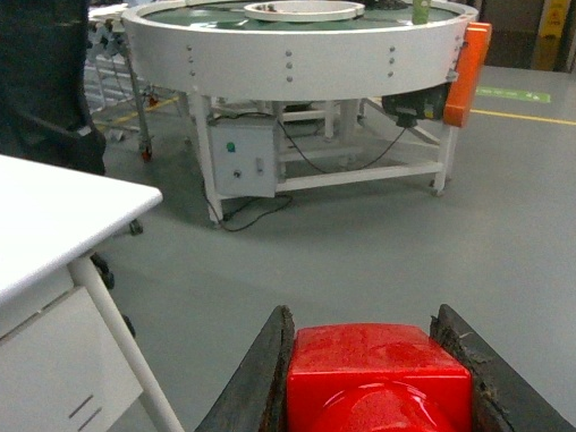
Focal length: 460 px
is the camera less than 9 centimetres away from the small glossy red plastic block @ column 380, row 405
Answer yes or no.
yes
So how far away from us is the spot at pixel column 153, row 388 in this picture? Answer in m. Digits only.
0.917
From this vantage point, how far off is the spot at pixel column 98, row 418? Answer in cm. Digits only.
82.4
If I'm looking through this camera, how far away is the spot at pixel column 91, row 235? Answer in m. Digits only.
0.642
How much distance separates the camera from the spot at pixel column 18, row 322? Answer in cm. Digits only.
71.6
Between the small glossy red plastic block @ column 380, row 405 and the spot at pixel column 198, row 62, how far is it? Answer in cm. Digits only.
177.1
